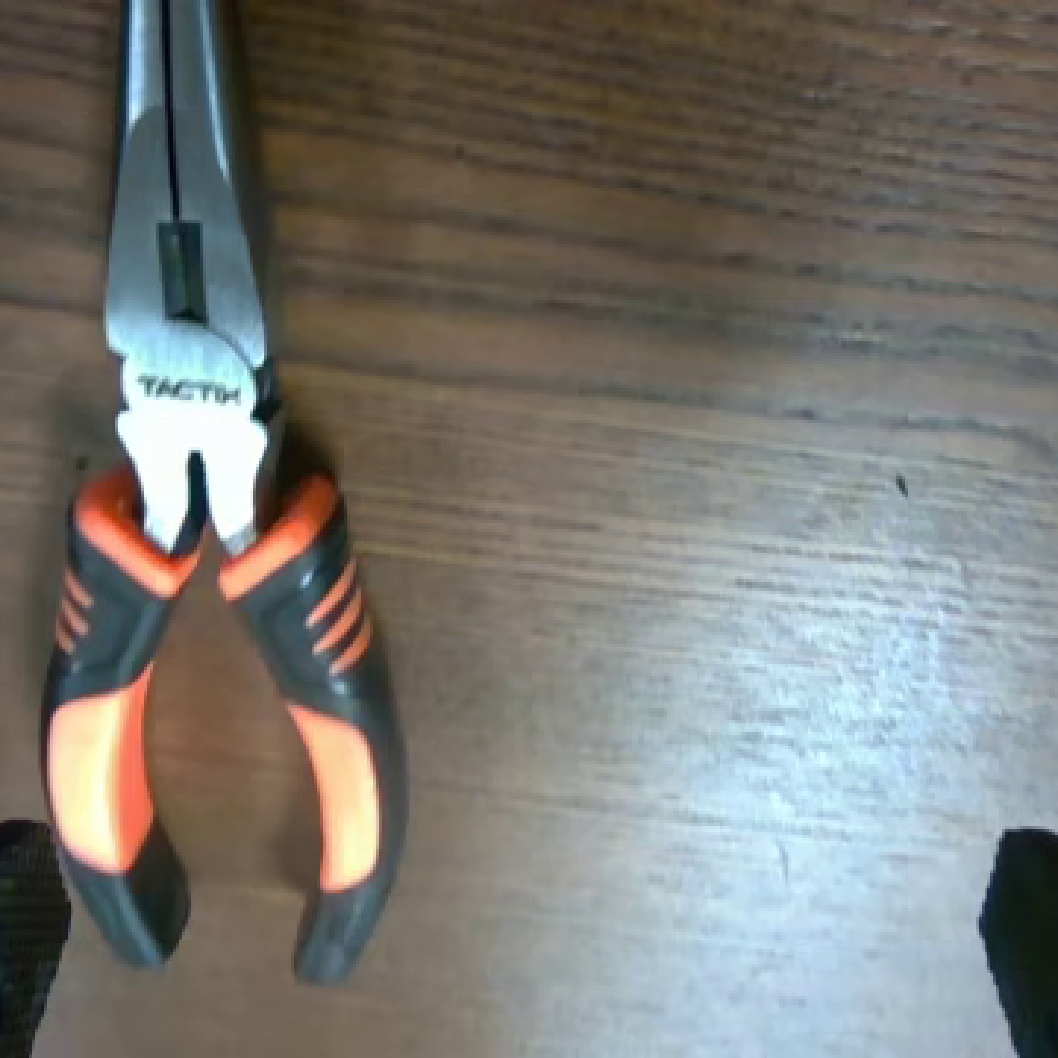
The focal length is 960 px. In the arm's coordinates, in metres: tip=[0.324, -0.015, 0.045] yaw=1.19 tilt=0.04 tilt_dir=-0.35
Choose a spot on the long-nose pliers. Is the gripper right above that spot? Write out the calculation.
Long-nose pliers: at (189, 233)
Going straight down, the gripper lands at: (524, 593)
Error right in the image ≈ -0.038 m
Error up in the image ≈ 0.055 m
Image right, in the arm's axes = (cos(yaw), sin(yaw)) = (cos(1.19), sin(1.19)) = (0.372, 0.928)
Image up, in the arm's axes = (-sin(yaw), cos(yaw)) = (-0.928, 0.372)
Move = error right * image right + error up * image up = -0.038 * (0.372, 0.928) + 0.055 * (-0.928, 0.372) = (-0.065, -0.015) m
Goal = tip + move = (0.324, -0.015) + (-0.065, -0.015) = (0.259, -0.030) m
Distance to move = sqrt((-0.065)^2 + (-0.015)^2) = 0.067 m
Lined up (within 0.02 m)? 0.067 >= 0.02, so no
